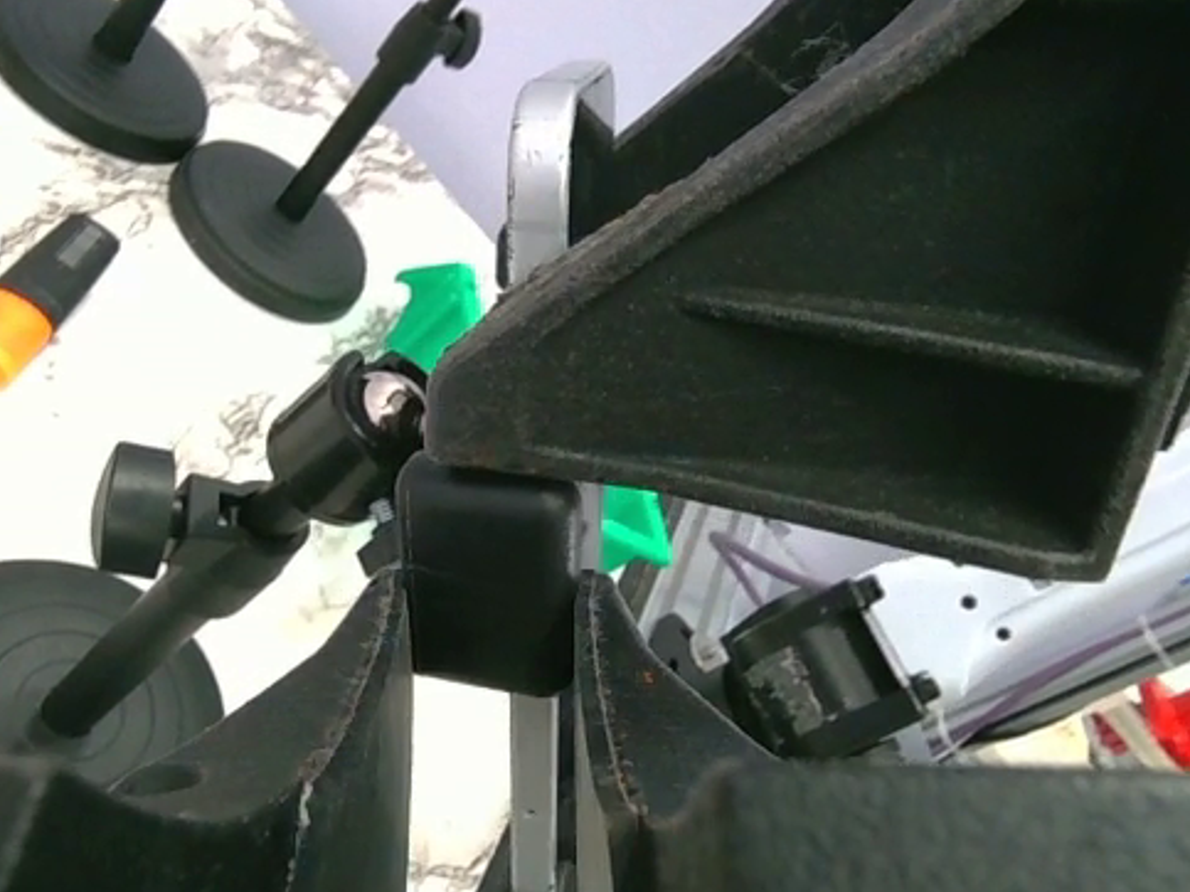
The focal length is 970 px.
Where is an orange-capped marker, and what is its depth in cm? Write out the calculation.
Location: (11, 324)
Endpoints: (4, 274), (58, 328)
Apparent size = √((58 - 4)² + (328 - 274)²) = 76 px
Physical size ≈ 2.7 cm
Depth = focal length · physical size / apparent size = 970 · 2.7 / 76 = 34.5 cm
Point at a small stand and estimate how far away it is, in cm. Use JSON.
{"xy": [77, 52], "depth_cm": 46.1}
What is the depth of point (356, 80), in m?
0.704
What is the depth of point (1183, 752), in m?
1.217
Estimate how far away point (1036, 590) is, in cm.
39.9
